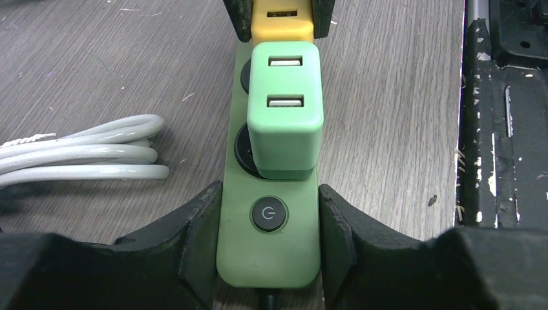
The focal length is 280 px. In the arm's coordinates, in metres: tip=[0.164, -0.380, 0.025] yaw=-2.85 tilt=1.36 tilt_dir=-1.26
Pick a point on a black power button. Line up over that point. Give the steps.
Black power button: at (269, 210)
Going straight down, the gripper lands at: (269, 190)
Error right in the picture ≈ 0.002 m
Error up in the picture ≈ -0.017 m
Picture right, in the arm's axes = (cos(yaw), sin(yaw)) = (cos(-2.85), sin(-2.85)) = (-0.958, -0.287)
Picture up, in the arm's axes = (-sin(yaw), cos(yaw)) = (0.287, -0.958)
Move = error right × picture right + error up × picture up = 0.002 × (-0.958, -0.287) + (-0.017) × (0.287, -0.958) = (-0.007, 0.016) m
Target = tip + move = (0.164, -0.380) + (-0.007, 0.016) = (0.157, -0.364) m
Distance to move = √((-0.007)² + 0.016²) = 0.017 m
Already lined up (within 0.02 m)? 0.017 < 0.02, so yes
